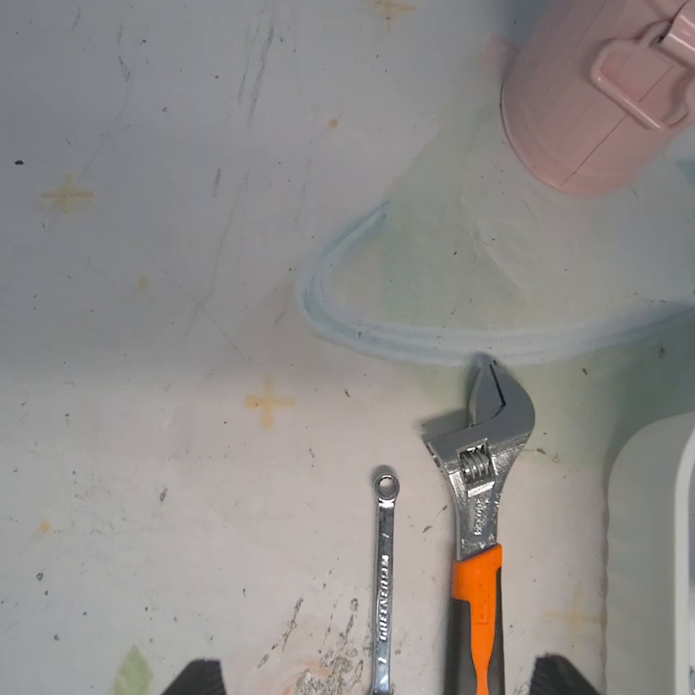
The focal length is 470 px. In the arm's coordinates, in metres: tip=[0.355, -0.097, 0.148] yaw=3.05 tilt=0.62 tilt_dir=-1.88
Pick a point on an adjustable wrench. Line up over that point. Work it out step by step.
Adjustable wrench: at (477, 452)
Going straight down, the gripper lands at: (334, 540)
Error right in the image ≈ 0.069 m
Error up in the image ≈ 0.039 m
Image right, in the arm's axes = (cos(yaw), sin(yaw)) = (cos(3.05), sin(3.05)) = (-0.996, 0.091)
Image up, in the arm's axes = (-sin(yaw), cos(yaw)) = (-0.091, -0.996)
Move = error right × image right + error up × image up = 0.069 × (-0.996, 0.091) + 0.039 × (-0.091, -0.996) = (-0.072, -0.033) m
Goal = tip + move = (0.355, -0.097) + (-0.072, -0.033) = (0.283, -0.130) m
Length of the move = √((-0.072)² + (-0.033)²) = 0.079 m
Already lined up (within 0.02 m)? 0.079 ≥ 0.02, so no
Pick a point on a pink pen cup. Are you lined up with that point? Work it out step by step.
Pink pen cup: at (651, 32)
Going straight down, the gripper lands at: (334, 540)
Error right in the image ≈ 0.107 m
Error up in the image ≈ 0.181 m
Image right, in the arm's axes = (cos(yaw), sin(yaw)) = (cos(3.05), sin(3.05)) = (-0.996, 0.091)
Image up, in the arm's axes = (-sin(yaw), cos(yaw)) = (-0.091, -0.996)
Move = error right × image right + error up × image up = 0.107 × (-0.996, 0.091) + 0.181 × (-0.091, -0.996) = (-0.123, -0.171) m
Goal = tip + move = (0.355, -0.097) + (-0.123, -0.171) = (0.232, -0.268) m
Length of the move = √((-0.123)² + (-0.171)²) = 0.211 m
Lined up (within 0.02 m)? 0.211 ≥ 0.02, so no
